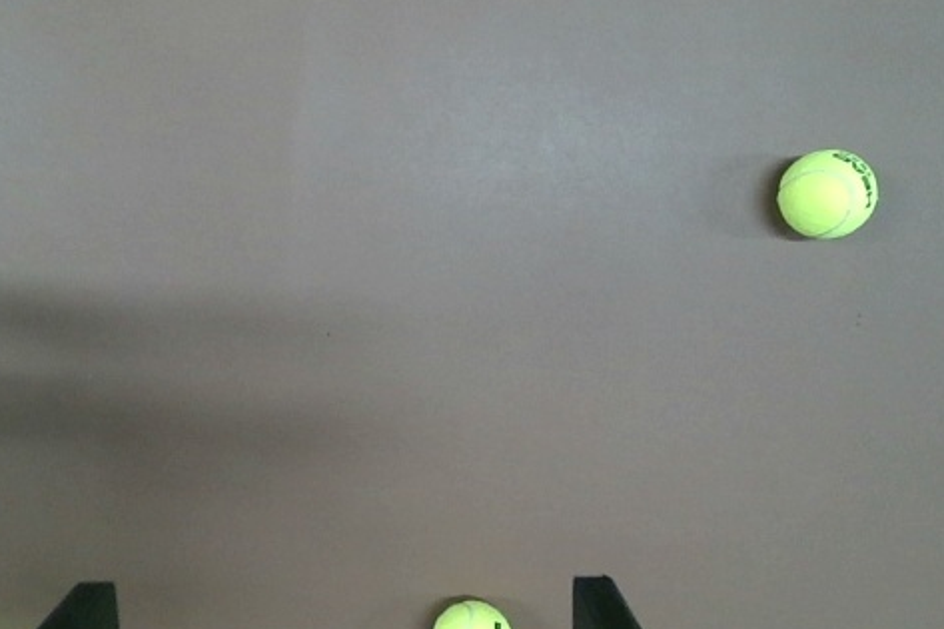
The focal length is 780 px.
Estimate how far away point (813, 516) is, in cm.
64.8
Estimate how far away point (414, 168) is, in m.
0.614
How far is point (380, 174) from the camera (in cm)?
61.5
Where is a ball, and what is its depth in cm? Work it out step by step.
Location: (829, 194)
Opposite edges: (828, 150), (828, 238)
Apparent span = 238 − 150 = 88 px
True span ≈ 6.5 cm
Depth = focal length × true span ÷ apparent span = 780 × 6.5 ÷ 88 = 57.6 cm
